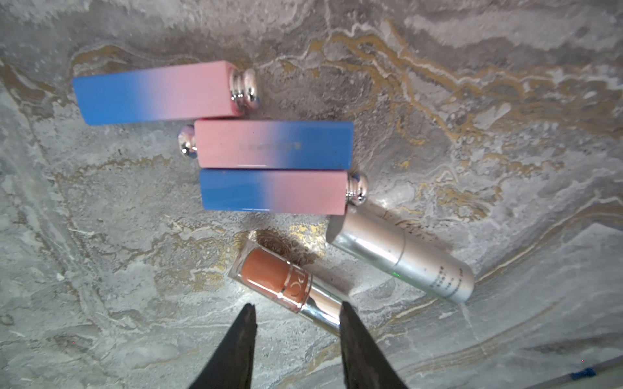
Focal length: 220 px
Operator: How far must the arm move sideways so the gripper is aligned with the silver tube, in centimetres? Just the number. Count left as positive.
Robot: -5.1
Operator: side-to-side offset of the orange lipstick from fingertips
Use centimetres. Just the number. Use signs: + is left.
Robot: 1.5
Operator: Would moving the gripper 1.1 centimetres in its pointing direction leave it still before the orange lipstick?
Robot: Yes.
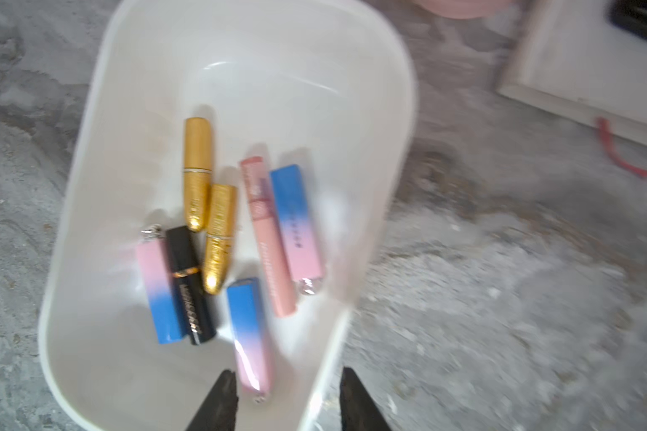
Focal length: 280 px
Operator: How far must the arm move sideways so the gripper is aligned with the pink gloss tube seen at [272, 238], in centimetres? Just the number. Use signs: + is left.
Robot: 1.4
Operator: side-to-side offset of the black tube seen at [191, 286] from fingertips
Use centimetres. Just the number. Use signs: + is left.
Robot: 7.2
Operator: Would moving the gripper 20 centimetres in its pointing direction leave it still before the pink gloss tube seen at [272, 238]?
Robot: No.
